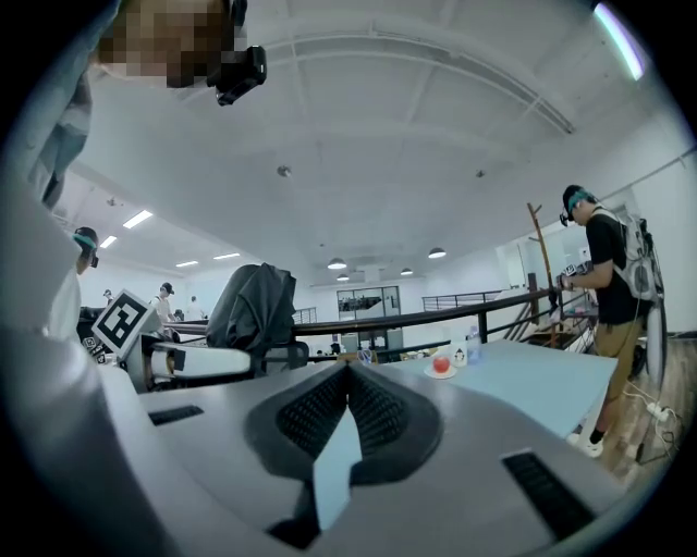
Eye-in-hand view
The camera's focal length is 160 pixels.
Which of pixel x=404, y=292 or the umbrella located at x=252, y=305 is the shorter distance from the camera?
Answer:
That would be the umbrella located at x=252, y=305.
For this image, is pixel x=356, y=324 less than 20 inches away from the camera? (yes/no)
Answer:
no
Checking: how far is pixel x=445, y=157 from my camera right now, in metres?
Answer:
I'd say 2.385 metres.
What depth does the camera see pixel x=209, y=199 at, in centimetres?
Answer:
About 178.6 centimetres from the camera.
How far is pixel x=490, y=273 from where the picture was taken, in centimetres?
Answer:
About 390.1 centimetres from the camera.
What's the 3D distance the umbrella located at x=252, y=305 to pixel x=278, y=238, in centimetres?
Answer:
I'd say 424.1 centimetres.
